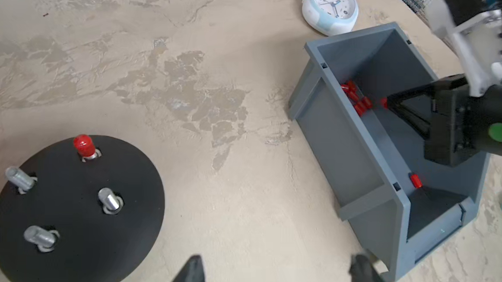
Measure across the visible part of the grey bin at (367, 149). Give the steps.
Actual size ≈ 25.8 cm
Opposite edges: (318, 40), (447, 237)
Apparent size = √((447 − 318)² + (237 − 40)²) = 235 px
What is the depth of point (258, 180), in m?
0.356
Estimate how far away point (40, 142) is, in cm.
31.1
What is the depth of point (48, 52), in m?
0.364
